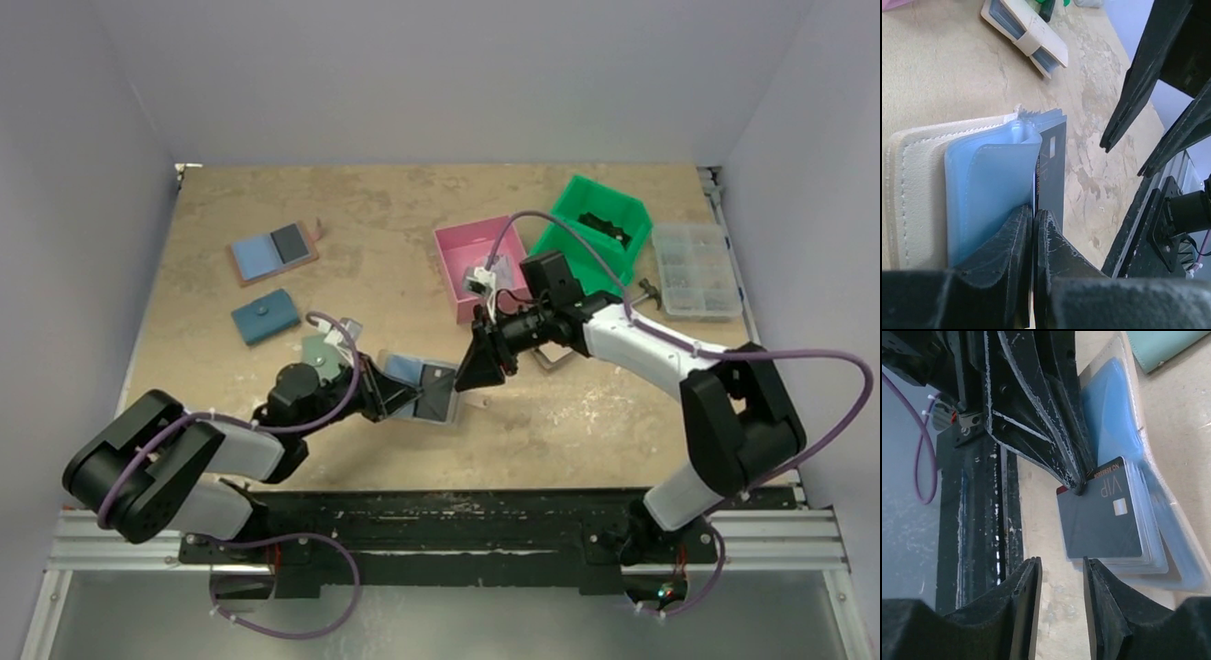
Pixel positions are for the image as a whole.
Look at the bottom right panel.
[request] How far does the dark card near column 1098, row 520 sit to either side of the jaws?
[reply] Right 23 mm
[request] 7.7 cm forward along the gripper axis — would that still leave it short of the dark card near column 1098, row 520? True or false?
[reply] False
